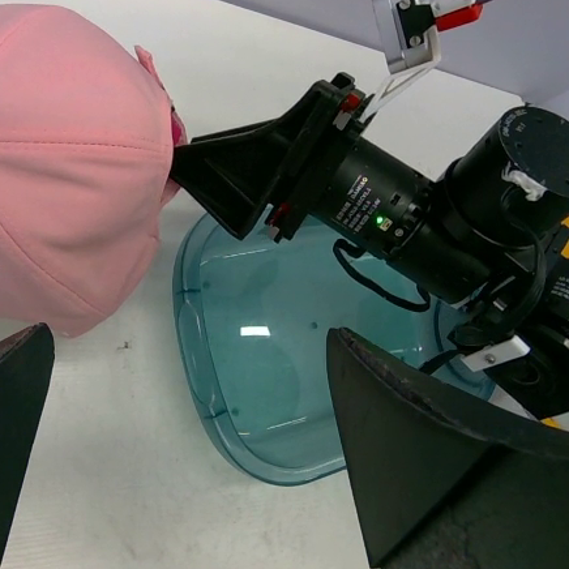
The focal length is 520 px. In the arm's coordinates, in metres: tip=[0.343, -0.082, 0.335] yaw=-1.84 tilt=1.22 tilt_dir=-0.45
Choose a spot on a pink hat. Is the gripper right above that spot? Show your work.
Pink hat: pixel (9, 146)
Where the gripper would land: (35, 395)
Error right in the picture ≈ -0.053 m
Error up in the picture ≈ 0.092 m
Picture right, in the arm's axes = (cos(yaw), sin(yaw)) = (cos(-1.84), sin(-1.84)) = (-0.266, -0.964)
Picture up, in the arm's axes = (-sin(yaw), cos(yaw)) = (0.964, -0.266)
Move = error right × picture right + error up × picture up = -0.053 × (-0.266, -0.964) + 0.092 × (0.964, -0.266) = (0.103, 0.027) m
New position = tip + move = (0.343, -0.082) + (0.103, 0.027) = (0.446, -0.055) m
Distance to move = √(0.103² + 0.027²) = 0.106 m
Lined up (within 0.02 m)? 0.106 ≥ 0.02, so no
